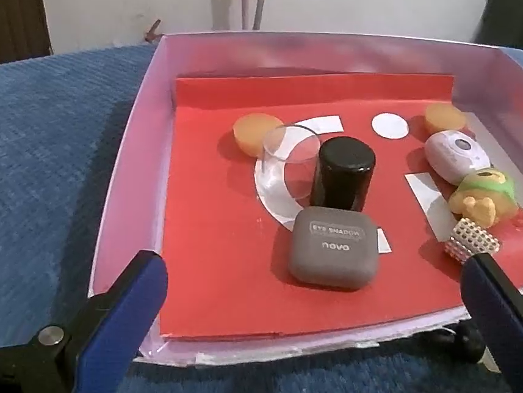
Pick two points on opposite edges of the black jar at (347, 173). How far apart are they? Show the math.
Actual span ≈ 3.3 cm
Endpoints: (315, 168), (371, 178)
Span in pixels = √((371 − 315)² + (178 − 168)²) = 57 px
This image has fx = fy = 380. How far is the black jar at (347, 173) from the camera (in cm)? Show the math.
Distance = focal length × actual span ÷ span in pixels = 380 × 3.3 ÷ 57 = 22.0 cm
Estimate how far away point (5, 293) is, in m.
0.156
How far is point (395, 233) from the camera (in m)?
0.232
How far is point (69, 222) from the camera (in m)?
0.205
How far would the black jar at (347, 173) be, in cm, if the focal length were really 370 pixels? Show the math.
Distance = focal length × actual span ÷ span in pixels = 370 × 3.3 ÷ 57 = 21.4 cm
